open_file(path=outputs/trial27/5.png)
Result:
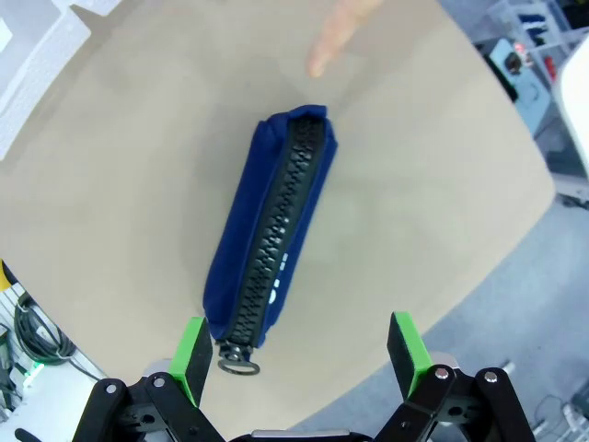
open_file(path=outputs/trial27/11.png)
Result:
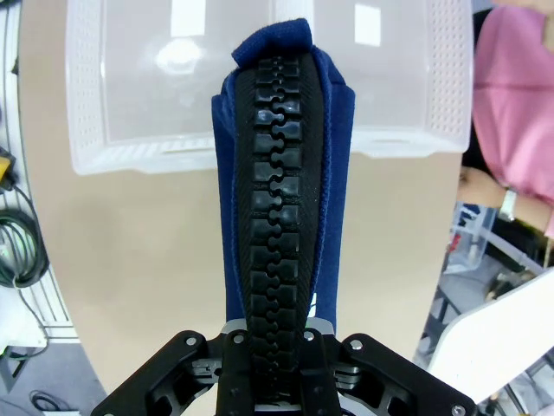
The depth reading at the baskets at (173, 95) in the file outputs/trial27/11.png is 30 cm.
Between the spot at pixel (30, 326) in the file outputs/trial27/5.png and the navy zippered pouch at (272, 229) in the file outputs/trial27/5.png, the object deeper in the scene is the spot at pixel (30, 326) in the file outputs/trial27/5.png.
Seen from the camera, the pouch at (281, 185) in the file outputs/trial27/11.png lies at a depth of 8 cm.
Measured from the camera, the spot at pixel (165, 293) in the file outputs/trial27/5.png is 34 cm away.
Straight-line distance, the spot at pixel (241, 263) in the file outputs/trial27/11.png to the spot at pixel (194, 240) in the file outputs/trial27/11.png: 30 cm.
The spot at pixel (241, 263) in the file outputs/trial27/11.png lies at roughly 9 cm from the camera.
